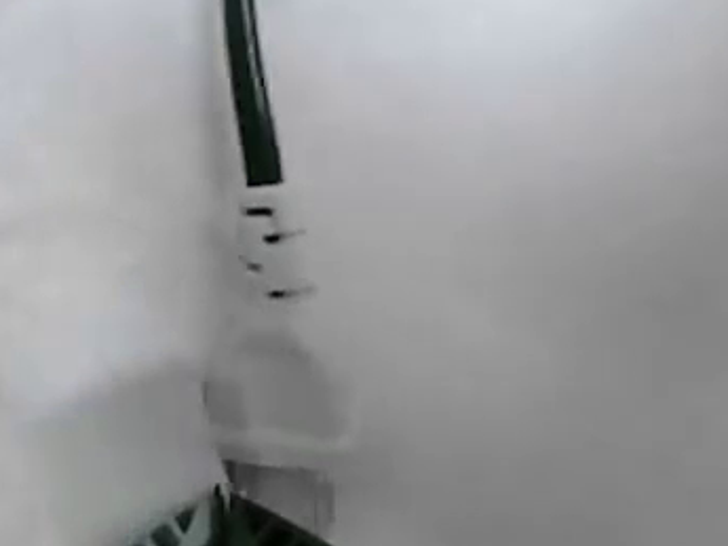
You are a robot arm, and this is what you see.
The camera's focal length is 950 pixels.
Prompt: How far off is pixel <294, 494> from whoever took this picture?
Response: 5.7 inches

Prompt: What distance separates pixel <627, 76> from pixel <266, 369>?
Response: 2.5 inches

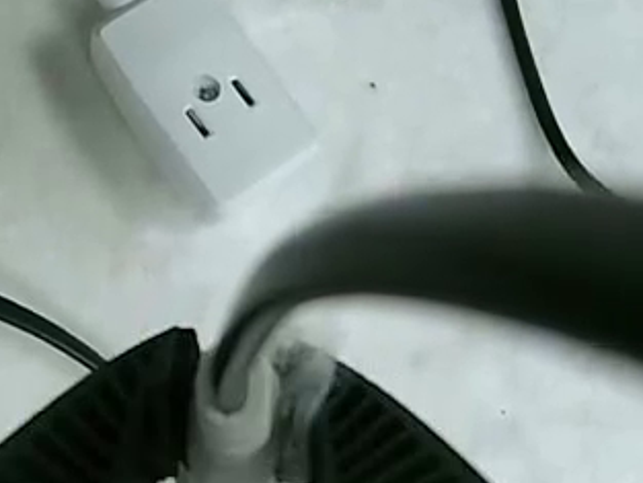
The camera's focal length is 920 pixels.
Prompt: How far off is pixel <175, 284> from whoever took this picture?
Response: 8.1 inches

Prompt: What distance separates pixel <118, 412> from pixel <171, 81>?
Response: 3.7 inches

